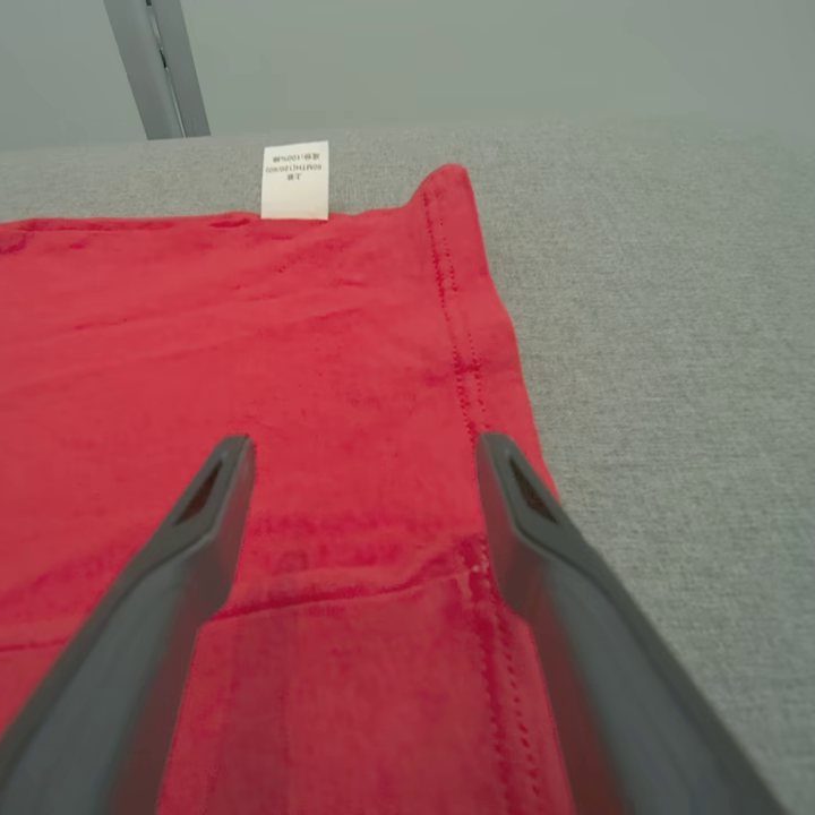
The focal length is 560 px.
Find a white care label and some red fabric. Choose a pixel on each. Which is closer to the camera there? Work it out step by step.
White care label: pixel (296, 179), depth: about 21.9 cm
Red fabric: pixel (129, 329), depth: about 18.4 cm
Depths: 18.4 < 21.9
Answer: red fabric
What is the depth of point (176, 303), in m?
0.192
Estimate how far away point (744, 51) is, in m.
0.536
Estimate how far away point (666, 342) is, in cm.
17.6
